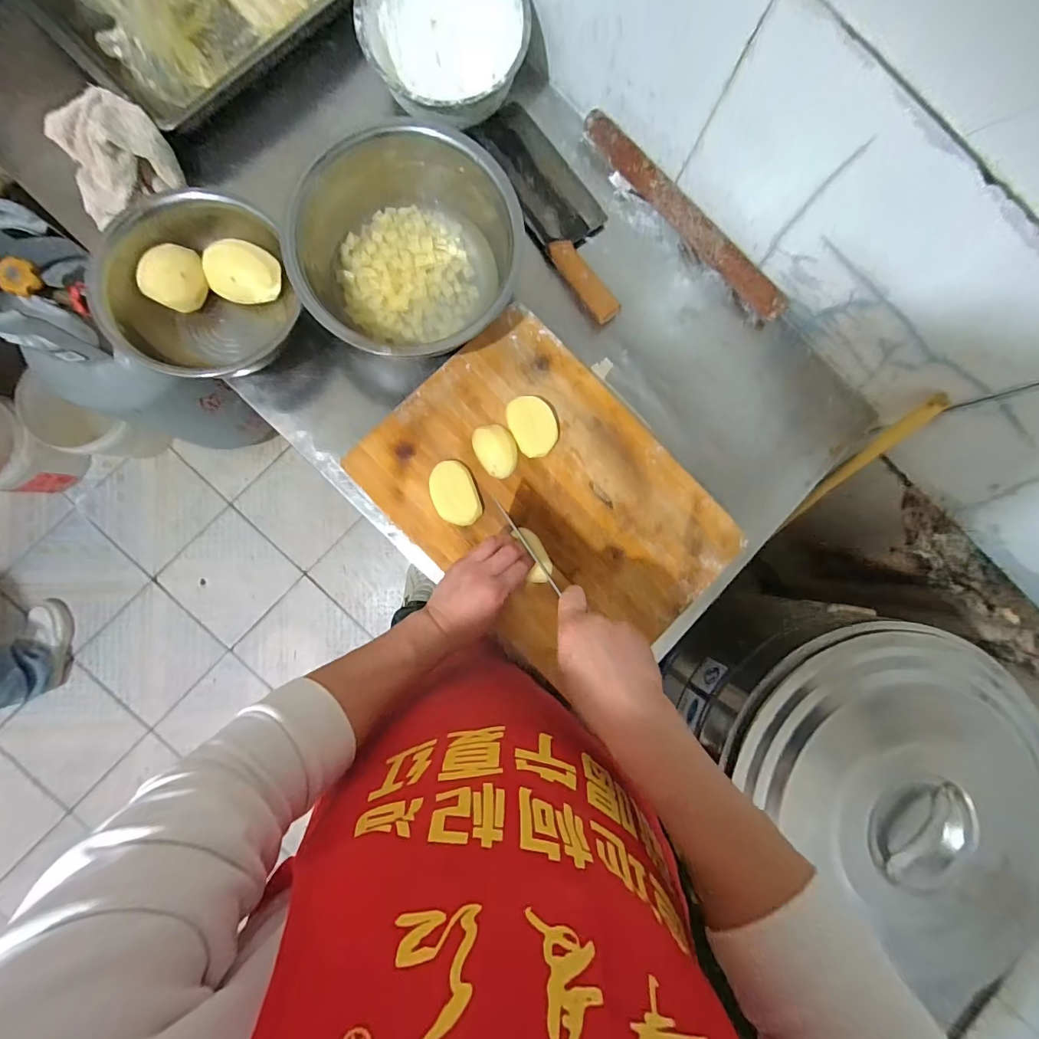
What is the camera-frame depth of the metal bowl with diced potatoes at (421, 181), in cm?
53.6
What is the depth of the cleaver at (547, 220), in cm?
58.3
